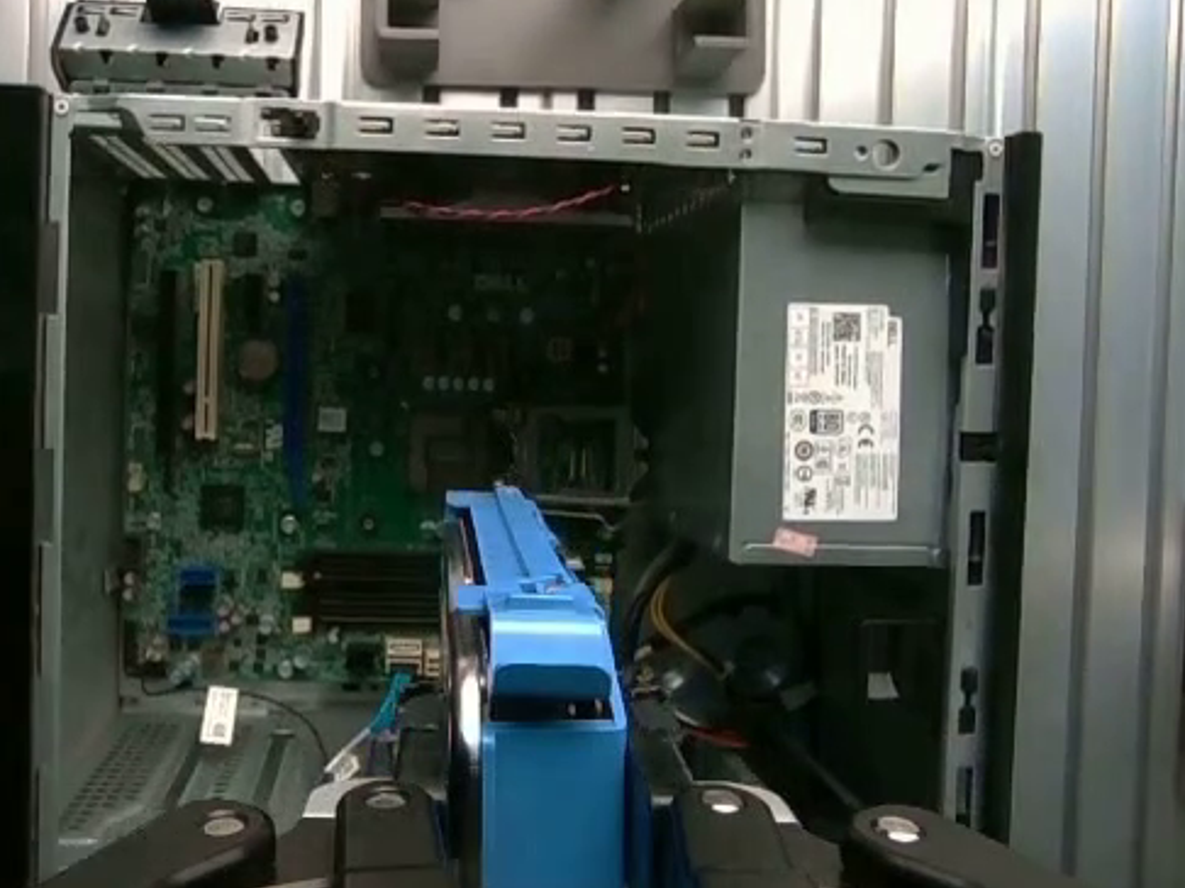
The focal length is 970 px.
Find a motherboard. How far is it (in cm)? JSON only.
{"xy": [337, 369], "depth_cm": 47.5}
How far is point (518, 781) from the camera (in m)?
0.136
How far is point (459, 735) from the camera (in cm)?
14.3
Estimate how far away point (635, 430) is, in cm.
45.9
